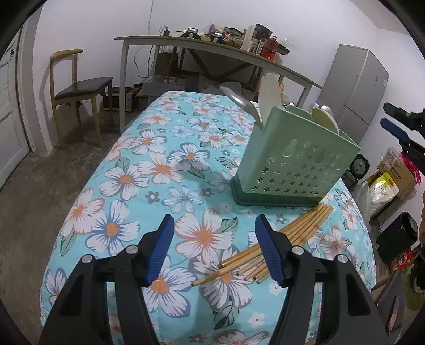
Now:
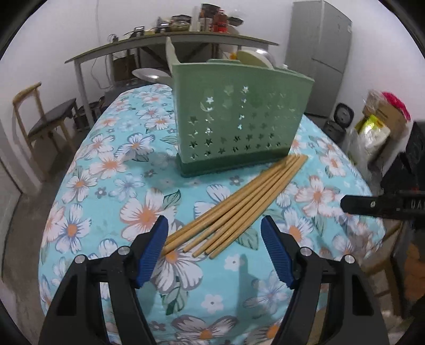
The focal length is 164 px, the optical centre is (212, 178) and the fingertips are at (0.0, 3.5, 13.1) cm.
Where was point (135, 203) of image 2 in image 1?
[192, 219]
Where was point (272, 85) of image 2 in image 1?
[334, 148]
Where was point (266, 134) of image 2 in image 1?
[313, 184]
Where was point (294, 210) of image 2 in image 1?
[319, 252]
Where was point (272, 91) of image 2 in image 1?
[332, 152]
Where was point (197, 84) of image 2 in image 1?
[288, 133]
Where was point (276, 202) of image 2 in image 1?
[307, 243]
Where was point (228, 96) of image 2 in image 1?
[303, 149]
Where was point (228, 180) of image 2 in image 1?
[275, 216]
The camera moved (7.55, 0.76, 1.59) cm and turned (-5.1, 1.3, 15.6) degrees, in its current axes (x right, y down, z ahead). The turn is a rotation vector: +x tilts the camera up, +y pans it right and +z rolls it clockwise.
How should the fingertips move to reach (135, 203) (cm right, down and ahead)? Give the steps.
Same point in image 1: (192, 219)
Lens distortion: too large to triangulate
Depth by eye ≈ 17.8 cm
Right of the camera ≈ -9.2 cm
Down from the camera ≈ 2.9 cm
Offset = (right, down, depth) − fingertips = (-9.2, 2.9, 17.8) − (0.0, 3.5, 13.1) = (-9.2, -0.6, 4.7) cm
Between the fingers? no
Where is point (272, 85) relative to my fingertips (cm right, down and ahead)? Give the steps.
Same point in image 1: (334, 148)
Lens distortion: too large to triangulate
Depth by eye ≈ 15.6 cm
Right of the camera ≈ 6.8 cm
Down from the camera ≈ -10.6 cm
Offset = (right, down, depth) − fingertips = (6.8, -10.6, 15.6) − (0.0, 3.5, 13.1) = (6.8, -14.1, 2.5) cm
Between the fingers? no
